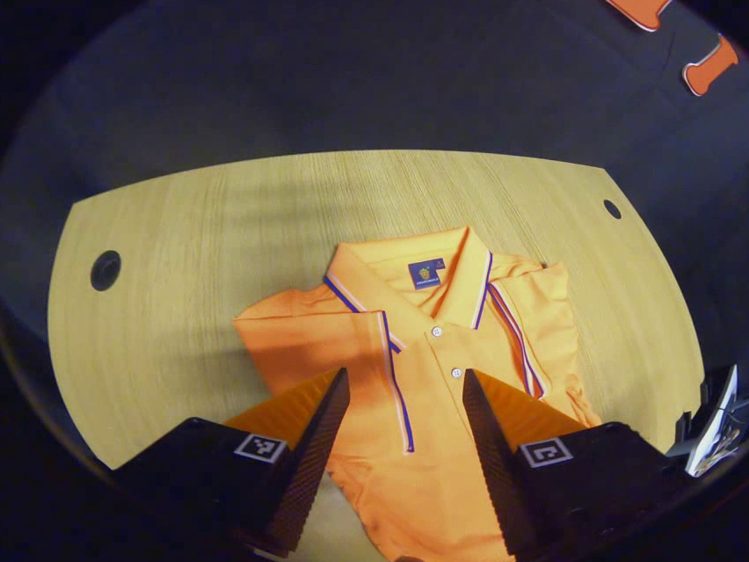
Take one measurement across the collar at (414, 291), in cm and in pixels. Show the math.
Physical size ≈ 14.3 cm
Edge pixels: (343, 301), (487, 282)
Size in the image = √((487 - 343)² + (301 - 282)²) = 145 px
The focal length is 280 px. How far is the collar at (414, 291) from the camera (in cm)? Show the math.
Depth = focal length × physical size / size in the image = 280 × 14.3 / 145 = 27.6 cm
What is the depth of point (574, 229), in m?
0.36
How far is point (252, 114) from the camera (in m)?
0.23
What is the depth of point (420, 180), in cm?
34.4
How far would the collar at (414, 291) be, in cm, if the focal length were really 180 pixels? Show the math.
Depth = focal length × physical size / size in the image = 180 × 14.3 / 145 = 17.8 cm
